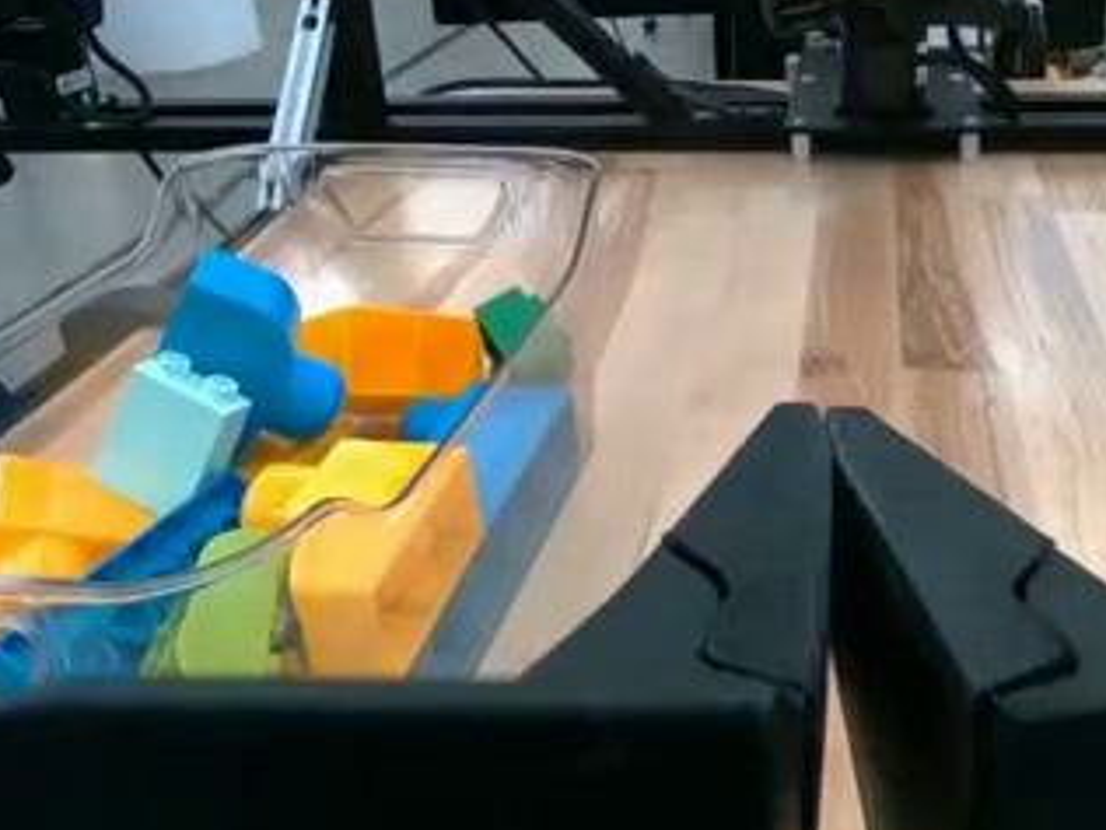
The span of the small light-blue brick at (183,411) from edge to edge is 3 cm.
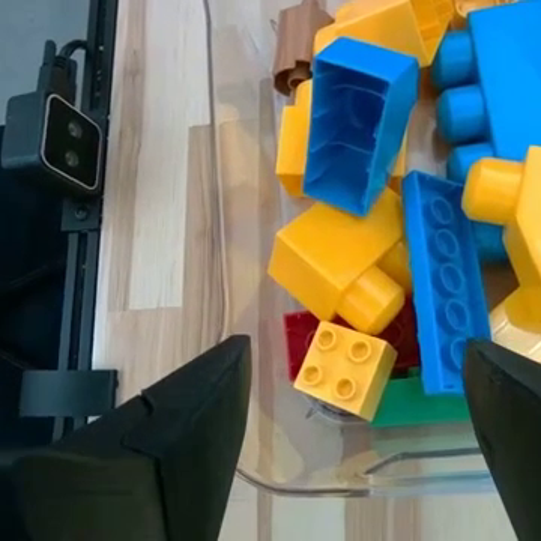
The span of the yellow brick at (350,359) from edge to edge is 3 cm.
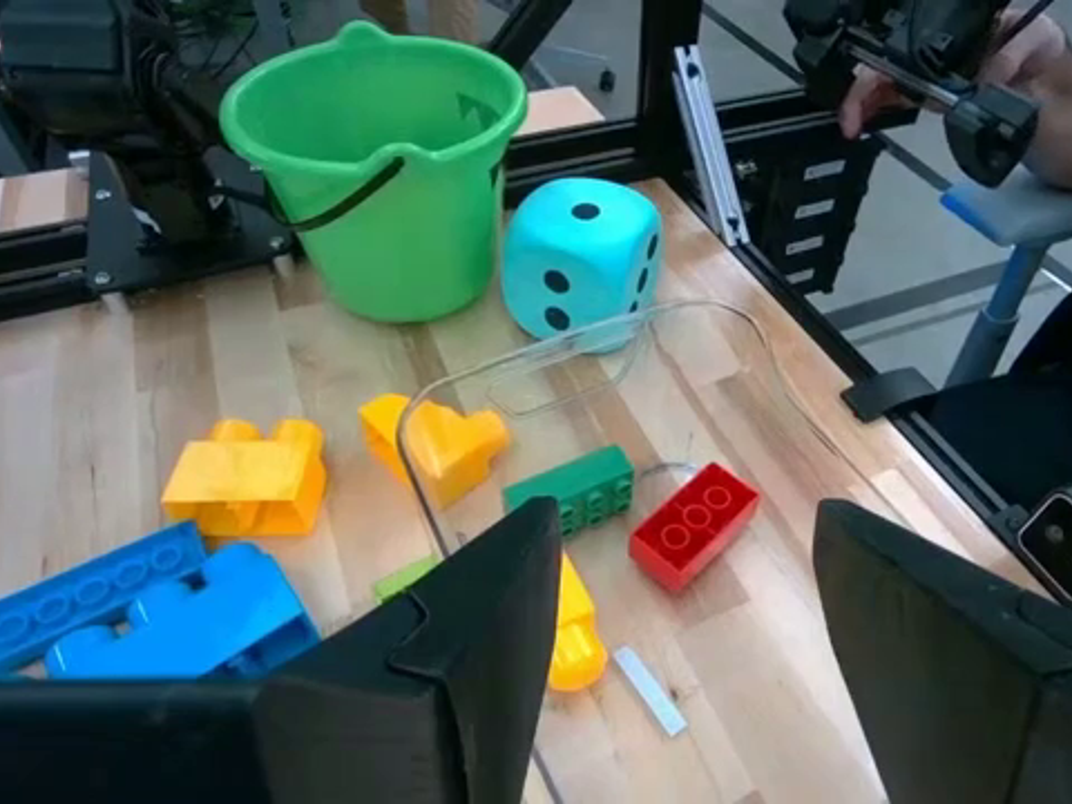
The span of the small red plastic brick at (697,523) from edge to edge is 3 cm.
